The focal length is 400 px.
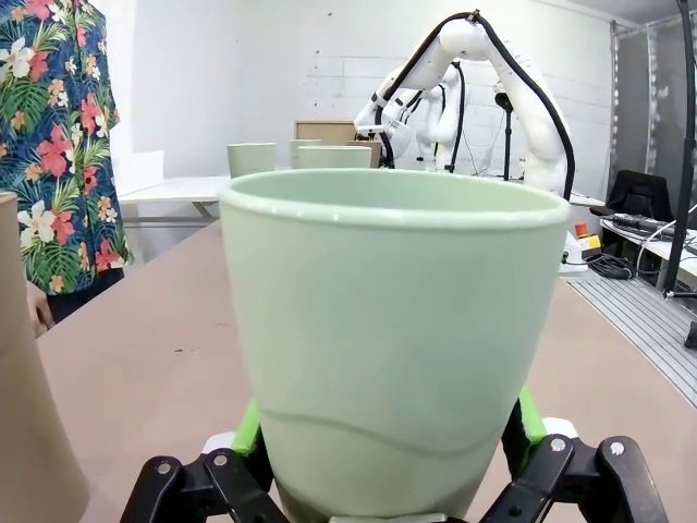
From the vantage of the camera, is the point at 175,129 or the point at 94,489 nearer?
the point at 94,489

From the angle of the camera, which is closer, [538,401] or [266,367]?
[266,367]

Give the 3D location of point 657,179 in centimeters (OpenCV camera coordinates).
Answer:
(227.1, -66.6, 224.5)

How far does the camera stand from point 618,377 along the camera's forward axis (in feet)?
0.91

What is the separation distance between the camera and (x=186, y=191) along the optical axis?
1.26 metres

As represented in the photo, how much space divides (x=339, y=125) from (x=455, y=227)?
236.1cm

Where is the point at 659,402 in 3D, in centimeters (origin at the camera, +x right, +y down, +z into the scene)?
(25.0, 10.8, 23.7)

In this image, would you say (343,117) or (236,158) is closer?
(236,158)

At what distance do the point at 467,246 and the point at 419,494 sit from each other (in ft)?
0.20

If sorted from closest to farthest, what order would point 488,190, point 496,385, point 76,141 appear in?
point 496,385 → point 488,190 → point 76,141

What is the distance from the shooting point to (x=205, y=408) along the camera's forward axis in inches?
9.84

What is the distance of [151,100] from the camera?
1.90 metres

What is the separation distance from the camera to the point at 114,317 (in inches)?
14.56

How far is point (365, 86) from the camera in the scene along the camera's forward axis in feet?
11.09

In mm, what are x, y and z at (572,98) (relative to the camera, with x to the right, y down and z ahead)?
(2142, -1647, 3153)

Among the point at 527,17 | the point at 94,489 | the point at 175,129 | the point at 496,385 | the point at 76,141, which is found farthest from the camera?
the point at 527,17

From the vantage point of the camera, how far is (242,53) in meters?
3.28

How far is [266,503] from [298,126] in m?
2.42

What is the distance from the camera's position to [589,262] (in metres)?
0.98

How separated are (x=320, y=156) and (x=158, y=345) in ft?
0.86

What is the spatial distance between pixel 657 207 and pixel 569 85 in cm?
159.5

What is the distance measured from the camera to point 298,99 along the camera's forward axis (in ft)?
11.31

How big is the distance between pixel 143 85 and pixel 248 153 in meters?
1.68
